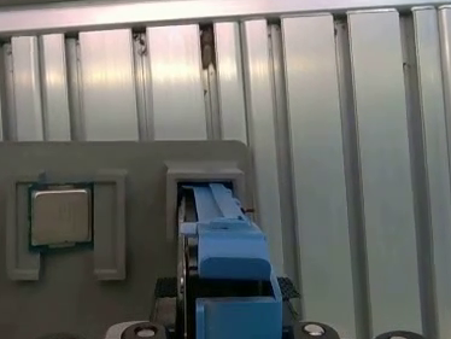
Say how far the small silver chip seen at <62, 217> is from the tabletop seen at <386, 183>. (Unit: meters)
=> About 0.189 m
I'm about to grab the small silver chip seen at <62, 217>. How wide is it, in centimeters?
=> About 3.3 cm
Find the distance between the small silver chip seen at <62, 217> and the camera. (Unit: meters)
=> About 0.263 m
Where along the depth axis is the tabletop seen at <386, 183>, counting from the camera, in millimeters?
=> About 284 mm
